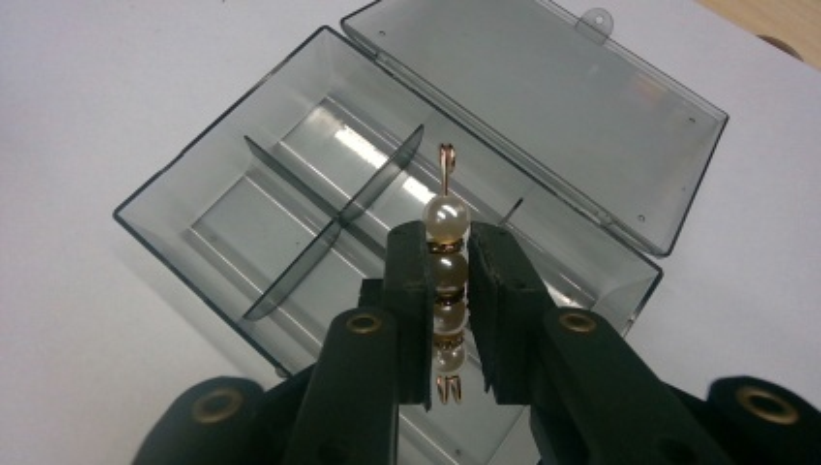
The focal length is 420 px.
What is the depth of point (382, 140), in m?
0.22
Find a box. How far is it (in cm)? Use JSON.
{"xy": [583, 136], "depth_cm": 22.4}
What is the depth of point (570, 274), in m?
0.20
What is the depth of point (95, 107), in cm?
22.4
